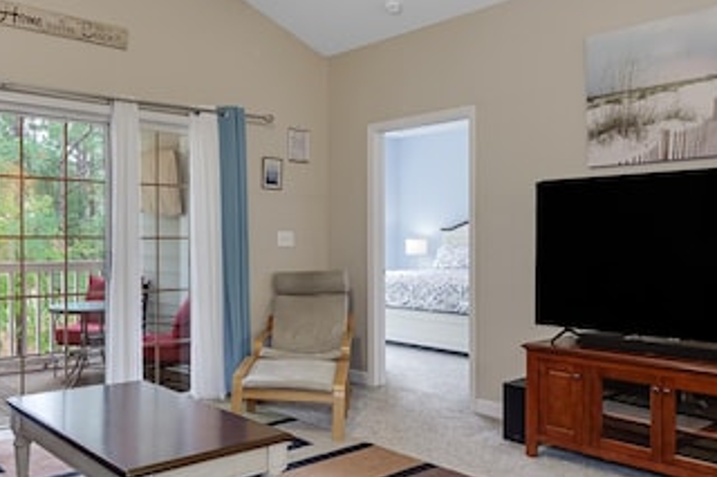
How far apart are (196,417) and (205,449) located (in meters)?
0.42

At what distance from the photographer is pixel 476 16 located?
4.68 m

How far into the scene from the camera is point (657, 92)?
3.90 metres

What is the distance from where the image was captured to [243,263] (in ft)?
16.2

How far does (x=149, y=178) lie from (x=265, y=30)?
1545 millimetres

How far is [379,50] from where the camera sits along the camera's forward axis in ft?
17.4

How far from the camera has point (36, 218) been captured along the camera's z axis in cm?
412

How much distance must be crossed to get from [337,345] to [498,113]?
6.38ft

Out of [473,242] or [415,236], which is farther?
[415,236]

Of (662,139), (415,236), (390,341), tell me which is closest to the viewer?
(662,139)

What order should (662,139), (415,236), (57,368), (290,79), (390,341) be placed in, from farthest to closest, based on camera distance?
(415,236), (390,341), (290,79), (57,368), (662,139)

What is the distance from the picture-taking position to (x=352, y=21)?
16.7 ft

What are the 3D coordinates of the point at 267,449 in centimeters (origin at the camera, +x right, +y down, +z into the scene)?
(-34, 76, 241)

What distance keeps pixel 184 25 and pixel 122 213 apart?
148 centimetres

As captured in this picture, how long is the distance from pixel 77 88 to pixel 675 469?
3.88 m

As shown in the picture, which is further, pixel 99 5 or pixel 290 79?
pixel 290 79

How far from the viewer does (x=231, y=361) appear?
4.86 m

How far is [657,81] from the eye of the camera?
3.90 meters

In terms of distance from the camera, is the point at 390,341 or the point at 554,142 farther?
the point at 390,341

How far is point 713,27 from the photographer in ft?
12.2

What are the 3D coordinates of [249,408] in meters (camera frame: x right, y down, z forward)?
(-0.76, 1.17, 4.55)

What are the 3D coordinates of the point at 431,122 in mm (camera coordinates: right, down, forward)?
(492, -837, 5003)

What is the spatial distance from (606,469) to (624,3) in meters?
2.51
